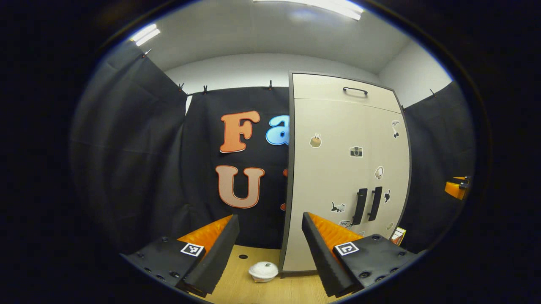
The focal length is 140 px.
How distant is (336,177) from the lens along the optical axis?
41.1 centimetres

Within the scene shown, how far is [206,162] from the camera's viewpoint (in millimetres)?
915

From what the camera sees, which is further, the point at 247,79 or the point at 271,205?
the point at 247,79

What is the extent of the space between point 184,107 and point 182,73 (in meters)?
1.00

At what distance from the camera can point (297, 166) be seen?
16.83 inches

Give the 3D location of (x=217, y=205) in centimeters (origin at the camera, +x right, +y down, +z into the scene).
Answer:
(-38.6, 42.4, 85.7)

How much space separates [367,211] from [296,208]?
0.29m

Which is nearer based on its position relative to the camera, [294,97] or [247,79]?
[294,97]

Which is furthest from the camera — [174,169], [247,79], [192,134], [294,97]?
[247,79]

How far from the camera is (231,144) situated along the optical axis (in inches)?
36.36

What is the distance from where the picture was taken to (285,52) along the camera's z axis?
4.411 ft

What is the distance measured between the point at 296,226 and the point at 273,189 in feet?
1.53

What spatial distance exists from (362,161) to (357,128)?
0.14 meters

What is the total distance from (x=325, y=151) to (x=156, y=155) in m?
0.93

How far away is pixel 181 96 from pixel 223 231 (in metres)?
1.27

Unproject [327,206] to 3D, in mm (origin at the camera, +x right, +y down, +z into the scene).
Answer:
(194, 203, 400)

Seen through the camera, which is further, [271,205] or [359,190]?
[271,205]

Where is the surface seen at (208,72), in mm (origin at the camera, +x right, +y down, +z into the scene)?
(-742, -1093, 1194)

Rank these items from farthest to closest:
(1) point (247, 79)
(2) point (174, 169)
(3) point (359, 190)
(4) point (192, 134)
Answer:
(1) point (247, 79)
(4) point (192, 134)
(2) point (174, 169)
(3) point (359, 190)

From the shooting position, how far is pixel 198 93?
1021 mm

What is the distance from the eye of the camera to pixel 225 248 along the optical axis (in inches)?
3.40

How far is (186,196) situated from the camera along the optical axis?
0.80 m

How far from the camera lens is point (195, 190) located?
833 millimetres
